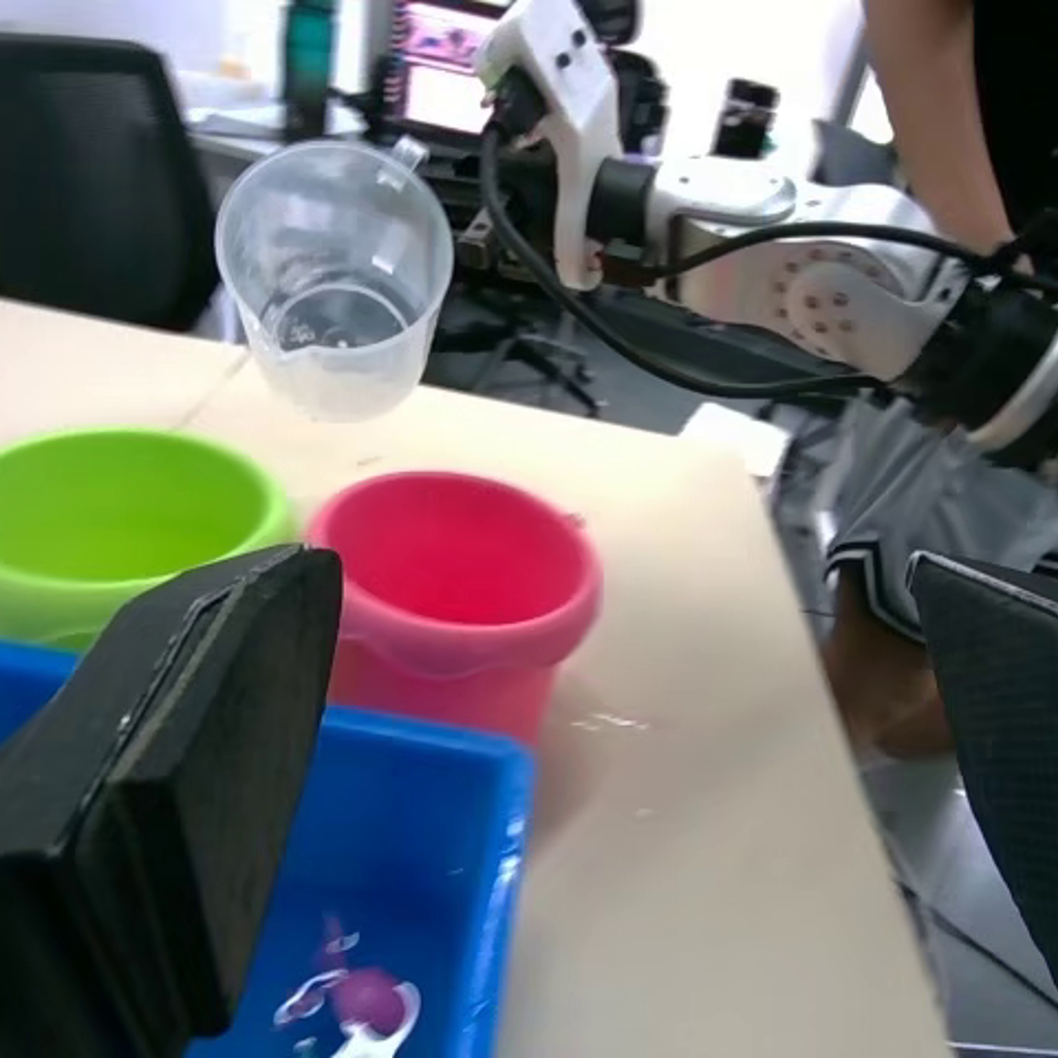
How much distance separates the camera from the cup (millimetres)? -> 371 millimeters
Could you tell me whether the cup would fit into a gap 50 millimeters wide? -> no
